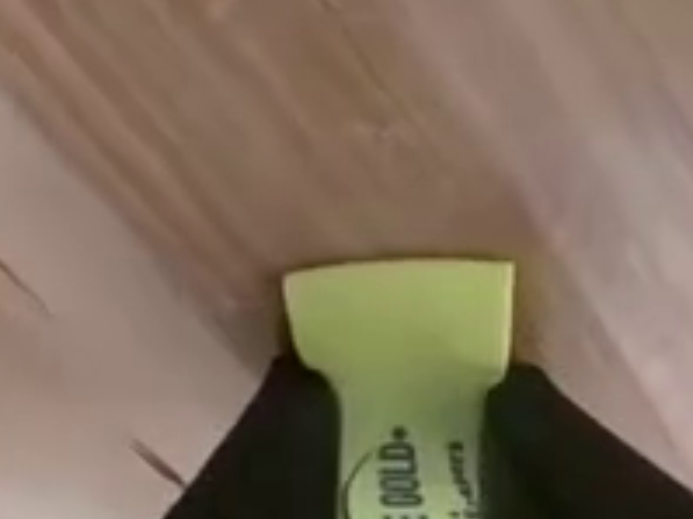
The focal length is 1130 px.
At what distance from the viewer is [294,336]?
0.329 feet

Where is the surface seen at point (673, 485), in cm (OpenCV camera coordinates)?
(2.3, 1.6, 7.9)

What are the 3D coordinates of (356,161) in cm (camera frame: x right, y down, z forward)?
(0.1, -0.8, 8.9)

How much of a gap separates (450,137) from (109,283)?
0.033 m

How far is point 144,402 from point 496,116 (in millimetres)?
46

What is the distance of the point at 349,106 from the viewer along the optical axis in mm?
86

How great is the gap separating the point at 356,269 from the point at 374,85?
0.018m

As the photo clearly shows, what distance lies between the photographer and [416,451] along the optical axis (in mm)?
104

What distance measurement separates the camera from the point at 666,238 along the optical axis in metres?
0.092

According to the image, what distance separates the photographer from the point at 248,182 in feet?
0.298

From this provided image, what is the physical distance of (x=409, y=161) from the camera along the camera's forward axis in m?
0.089

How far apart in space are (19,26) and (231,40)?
0.052ft

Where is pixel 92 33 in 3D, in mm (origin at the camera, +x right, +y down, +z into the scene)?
(-19, -17, 83)

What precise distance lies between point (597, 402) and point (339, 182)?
0.034 metres

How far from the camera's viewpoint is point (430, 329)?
0.097 meters

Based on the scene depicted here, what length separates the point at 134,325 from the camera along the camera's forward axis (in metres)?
0.102

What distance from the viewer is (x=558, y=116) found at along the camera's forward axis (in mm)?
85
